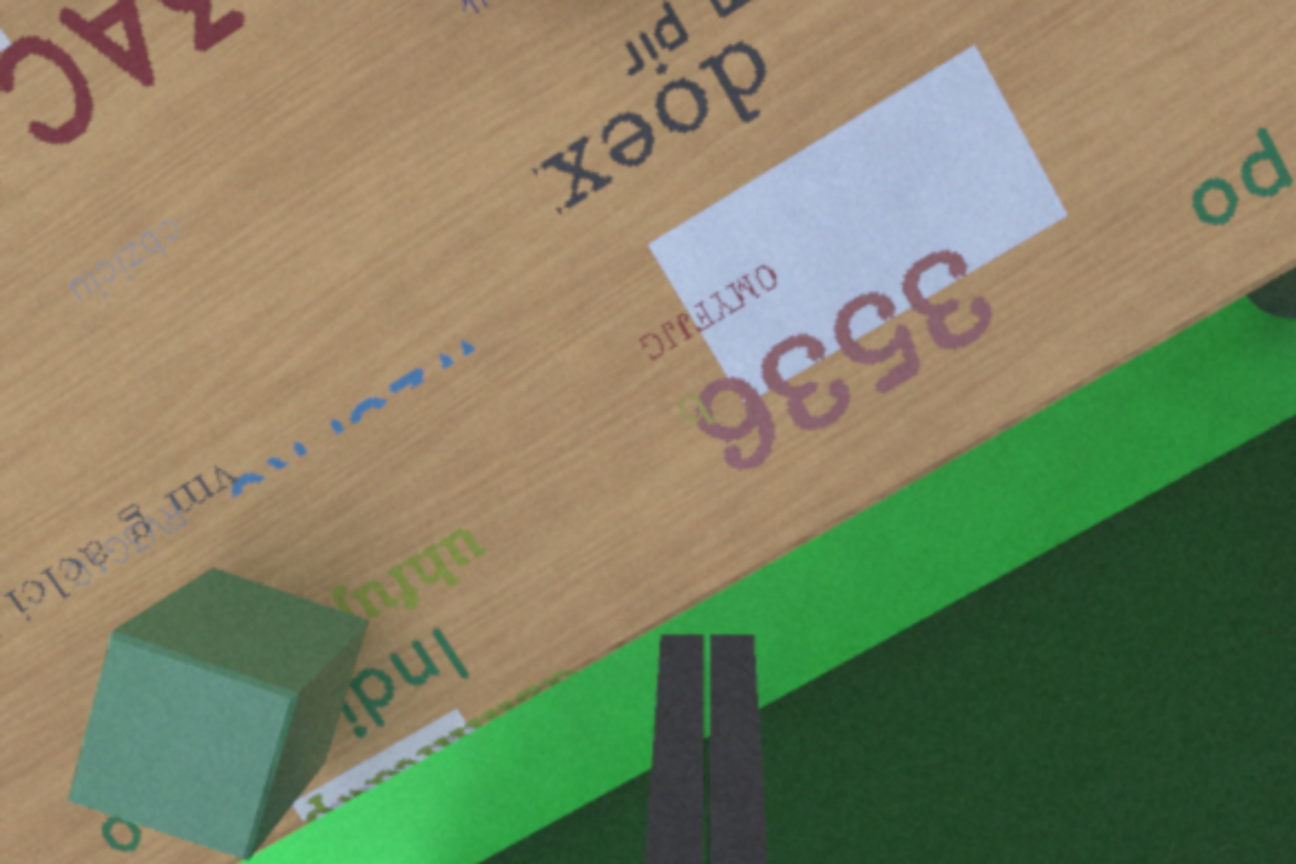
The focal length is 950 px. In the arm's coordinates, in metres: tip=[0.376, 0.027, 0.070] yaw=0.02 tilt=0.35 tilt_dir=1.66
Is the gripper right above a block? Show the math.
Block: pixel (215, 710)
Where the gripper would land: (716, 523)
Gap right in the picture ~ -0.088 m
Gap up in the picture ~ -0.025 m
Picture right, in the arm's axes = (cos(yaw), sin(yaw)) = (cos(0.02), sin(0.02)) = (1.000, 0.020)
Picture up, in the arm's axes = (-sin(yaw), cos(yaw)) = (-0.020, 1.000)
Move = gap right * picture right + gap up * picture up = -0.088 * (1.000, 0.020) + (-0.025) * (-0.020, 1.000) = (-0.087, -0.027) m
Goal = tip + move = (0.376, 0.027) + (-0.087, -0.027) = (0.289, 0.000) m
Distance to move = sqrt((-0.087)**2 + (-0.027)**2) = 0.091 m
Lined up (within 0.02 m)? 0.091 >= 0.02, so no
